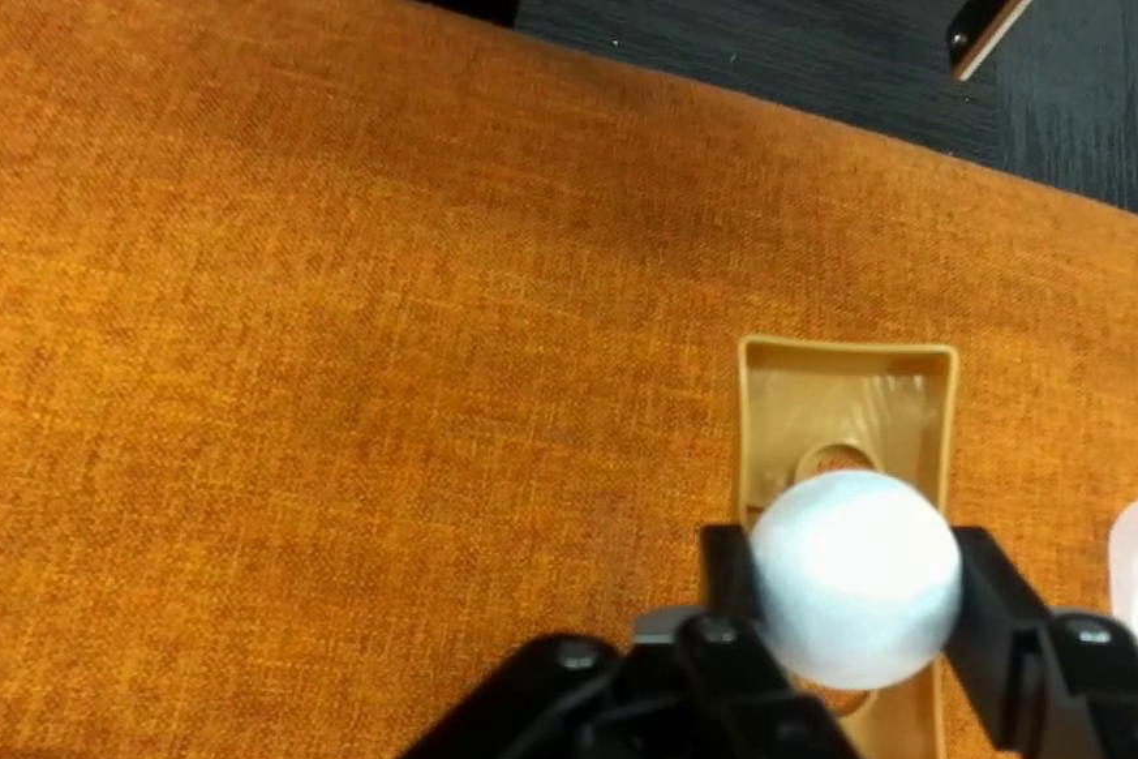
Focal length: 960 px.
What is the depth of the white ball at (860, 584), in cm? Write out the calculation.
Actual size ≈ 3.5 cm
Endpoints: (841, 470), (877, 686)
Size in the image = √((877 − 841)² + (686 − 470)²) = 219 px
Depth = focal length × actual size ÷ size in the image = 960 × 3.5 ÷ 219 = 15.3 cm
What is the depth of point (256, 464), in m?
0.28
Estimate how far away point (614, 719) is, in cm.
11.6
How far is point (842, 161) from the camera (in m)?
0.37
